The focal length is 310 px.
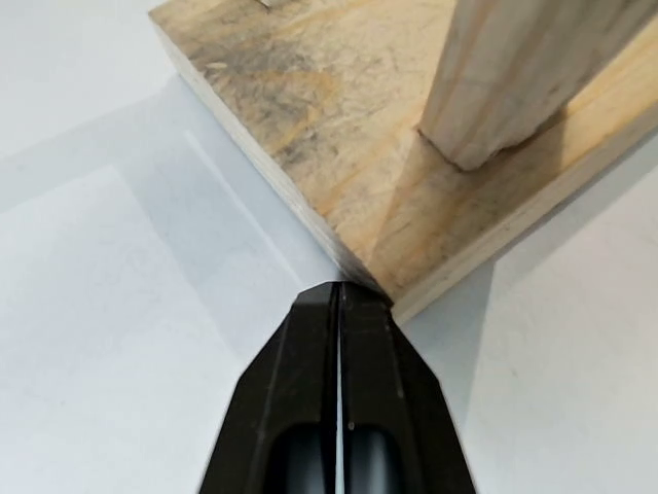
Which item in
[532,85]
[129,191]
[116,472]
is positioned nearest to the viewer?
[532,85]

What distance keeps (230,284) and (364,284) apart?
5.0 cm

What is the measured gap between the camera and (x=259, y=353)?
0.065 m

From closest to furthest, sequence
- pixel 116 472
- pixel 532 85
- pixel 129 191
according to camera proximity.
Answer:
pixel 532 85
pixel 116 472
pixel 129 191

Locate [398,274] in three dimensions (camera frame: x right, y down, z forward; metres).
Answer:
(0.016, 0.001, 0.080)

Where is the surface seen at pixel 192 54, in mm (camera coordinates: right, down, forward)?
(-50, -76, 110)

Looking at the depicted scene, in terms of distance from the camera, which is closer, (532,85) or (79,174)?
(532,85)

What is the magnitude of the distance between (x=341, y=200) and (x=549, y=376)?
8.6cm

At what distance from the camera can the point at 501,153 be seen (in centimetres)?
9.2

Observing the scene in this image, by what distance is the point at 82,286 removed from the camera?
0.111 meters

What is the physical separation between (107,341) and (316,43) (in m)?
0.124

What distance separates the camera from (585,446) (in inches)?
3.64

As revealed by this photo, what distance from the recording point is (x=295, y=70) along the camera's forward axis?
0.105m

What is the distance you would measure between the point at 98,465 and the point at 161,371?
31 millimetres

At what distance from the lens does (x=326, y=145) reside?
94mm

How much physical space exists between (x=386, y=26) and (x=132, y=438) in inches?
6.31

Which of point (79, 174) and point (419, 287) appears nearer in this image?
point (419, 287)

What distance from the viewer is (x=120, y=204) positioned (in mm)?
123

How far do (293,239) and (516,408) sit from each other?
9.2 cm

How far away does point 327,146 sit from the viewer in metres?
0.094

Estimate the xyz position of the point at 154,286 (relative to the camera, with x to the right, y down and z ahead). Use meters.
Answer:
(-0.064, 0.006, 0.111)

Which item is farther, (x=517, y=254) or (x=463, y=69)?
(x=517, y=254)

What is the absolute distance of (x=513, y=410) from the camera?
0.096 metres
